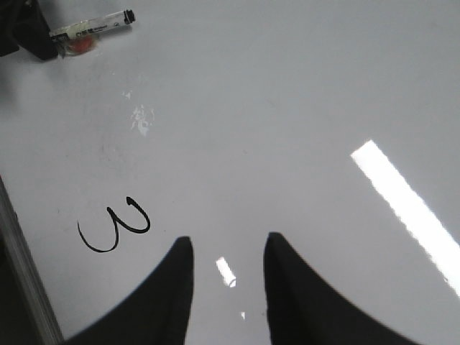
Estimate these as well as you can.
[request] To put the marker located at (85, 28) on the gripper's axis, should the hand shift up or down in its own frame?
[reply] up
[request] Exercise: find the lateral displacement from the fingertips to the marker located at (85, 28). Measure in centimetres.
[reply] 16.7 cm to the left
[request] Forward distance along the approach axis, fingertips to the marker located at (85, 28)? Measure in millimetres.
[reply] 344 mm
